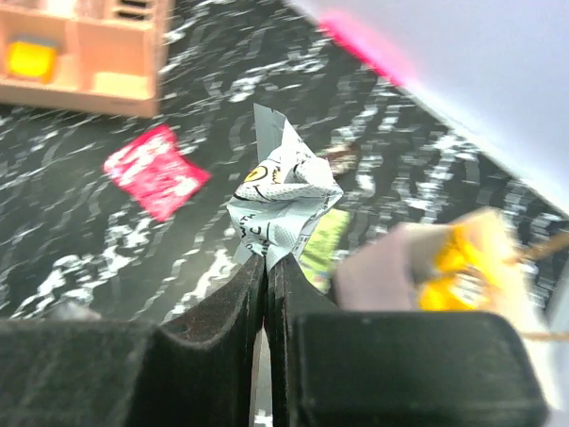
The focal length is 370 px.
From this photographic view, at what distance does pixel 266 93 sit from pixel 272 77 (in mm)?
30

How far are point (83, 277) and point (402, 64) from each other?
53.2 cm

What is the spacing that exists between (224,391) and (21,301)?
435mm

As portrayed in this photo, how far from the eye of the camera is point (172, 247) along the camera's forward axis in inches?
17.37

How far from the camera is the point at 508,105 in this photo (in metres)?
0.521

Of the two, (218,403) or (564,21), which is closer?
(218,403)

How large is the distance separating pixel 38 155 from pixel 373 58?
490 mm

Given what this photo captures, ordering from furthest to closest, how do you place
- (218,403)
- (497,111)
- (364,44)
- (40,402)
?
1. (364,44)
2. (497,111)
3. (218,403)
4. (40,402)

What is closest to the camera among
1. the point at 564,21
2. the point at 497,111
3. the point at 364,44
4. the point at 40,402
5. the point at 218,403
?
the point at 40,402

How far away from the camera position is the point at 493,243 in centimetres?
30.7

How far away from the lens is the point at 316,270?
18.03 inches

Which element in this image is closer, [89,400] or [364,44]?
[89,400]

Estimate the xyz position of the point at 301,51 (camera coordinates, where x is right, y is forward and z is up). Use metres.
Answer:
(0.027, 0.567, 0.248)

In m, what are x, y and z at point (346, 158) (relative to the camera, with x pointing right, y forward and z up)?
(0.080, 0.482, 0.071)

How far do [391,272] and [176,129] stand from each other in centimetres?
33.9

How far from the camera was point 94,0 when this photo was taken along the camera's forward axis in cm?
47.2

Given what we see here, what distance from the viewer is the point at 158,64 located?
48.8 centimetres

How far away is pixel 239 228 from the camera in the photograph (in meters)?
0.139

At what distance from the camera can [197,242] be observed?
1.471ft

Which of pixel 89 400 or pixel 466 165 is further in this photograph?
pixel 466 165

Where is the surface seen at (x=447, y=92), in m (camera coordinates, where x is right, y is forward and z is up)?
(0.250, 0.563, 0.185)

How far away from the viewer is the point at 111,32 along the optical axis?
1.400ft

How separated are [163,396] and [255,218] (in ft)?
0.320
